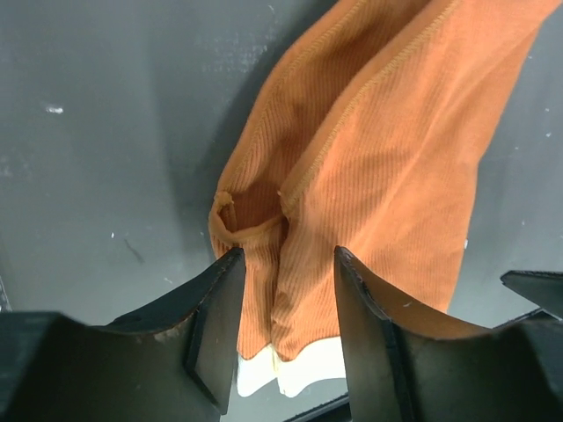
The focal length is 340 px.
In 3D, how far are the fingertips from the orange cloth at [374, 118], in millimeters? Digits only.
67

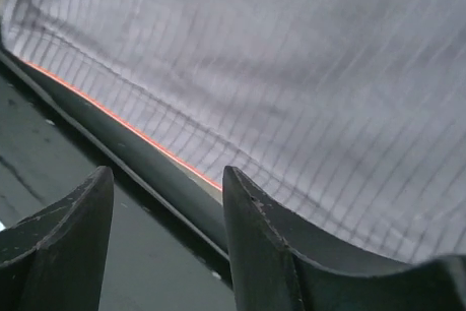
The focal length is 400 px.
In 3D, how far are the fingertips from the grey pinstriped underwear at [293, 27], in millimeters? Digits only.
90

